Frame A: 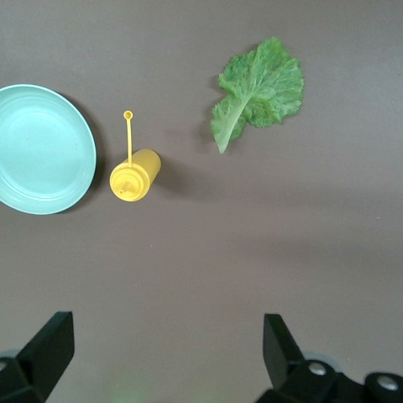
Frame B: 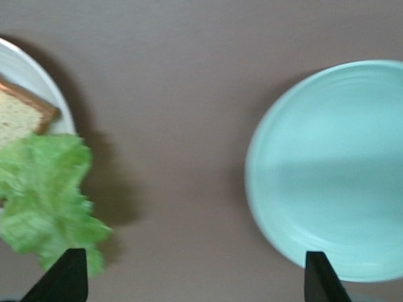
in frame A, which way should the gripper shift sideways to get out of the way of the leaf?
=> left
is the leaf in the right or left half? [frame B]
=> left
